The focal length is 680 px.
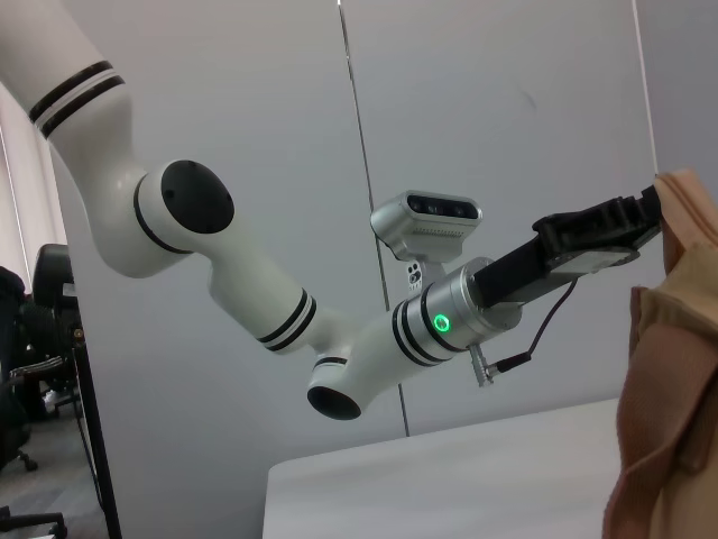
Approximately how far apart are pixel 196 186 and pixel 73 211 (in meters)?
0.435

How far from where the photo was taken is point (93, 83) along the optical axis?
47.5cm

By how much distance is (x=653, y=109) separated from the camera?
959mm

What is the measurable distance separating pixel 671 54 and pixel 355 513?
0.715 m

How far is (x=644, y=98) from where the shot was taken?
96.2cm

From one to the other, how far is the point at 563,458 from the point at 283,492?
313mm

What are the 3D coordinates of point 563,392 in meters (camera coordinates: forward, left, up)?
(0.958, -0.277, -0.170)

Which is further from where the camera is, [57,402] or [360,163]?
[57,402]

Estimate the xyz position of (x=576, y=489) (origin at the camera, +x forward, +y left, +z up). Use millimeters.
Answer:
(662, -202, -211)

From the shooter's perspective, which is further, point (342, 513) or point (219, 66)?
point (219, 66)

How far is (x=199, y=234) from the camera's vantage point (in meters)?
0.509

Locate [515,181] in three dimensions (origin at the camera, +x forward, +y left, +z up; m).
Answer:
(0.945, -0.207, 0.124)

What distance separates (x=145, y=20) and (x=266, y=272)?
47.7 centimetres

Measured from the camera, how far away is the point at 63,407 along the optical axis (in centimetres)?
476.2

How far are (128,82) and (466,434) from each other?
62.1 centimetres

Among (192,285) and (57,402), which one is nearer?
(192,285)

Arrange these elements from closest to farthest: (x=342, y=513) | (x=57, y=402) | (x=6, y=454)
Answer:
(x=342, y=513)
(x=6, y=454)
(x=57, y=402)

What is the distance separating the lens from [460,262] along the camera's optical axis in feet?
3.088

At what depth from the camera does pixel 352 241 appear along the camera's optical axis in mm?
917

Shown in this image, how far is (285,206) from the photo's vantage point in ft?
2.953

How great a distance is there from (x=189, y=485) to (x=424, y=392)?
33.6cm

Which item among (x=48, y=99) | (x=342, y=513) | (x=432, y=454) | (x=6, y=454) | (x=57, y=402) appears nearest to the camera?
(x=48, y=99)

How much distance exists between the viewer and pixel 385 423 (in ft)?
3.046
